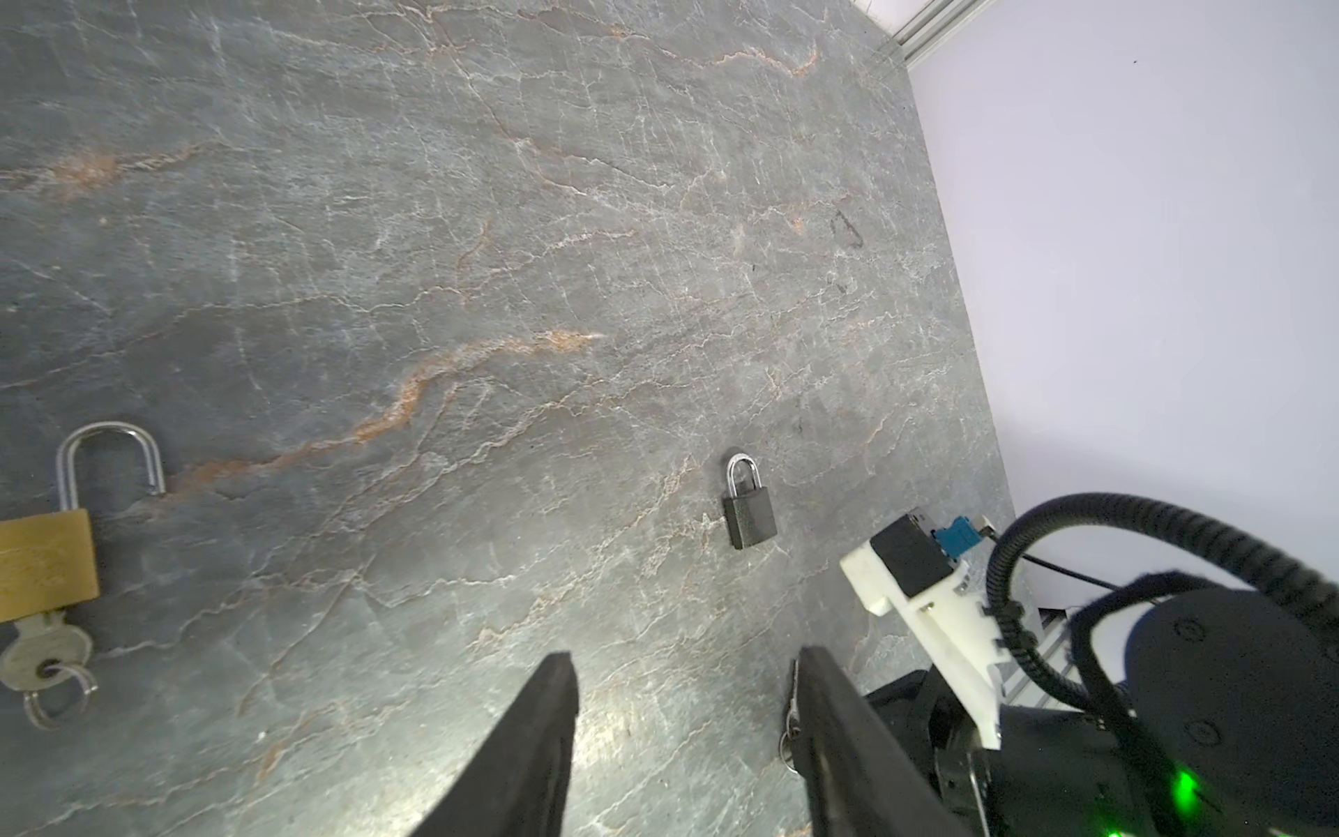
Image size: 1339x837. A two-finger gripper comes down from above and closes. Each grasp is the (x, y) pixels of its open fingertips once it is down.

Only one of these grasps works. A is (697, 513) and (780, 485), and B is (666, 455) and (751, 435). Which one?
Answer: A

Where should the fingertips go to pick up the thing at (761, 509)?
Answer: [[738, 564], [744, 447]]

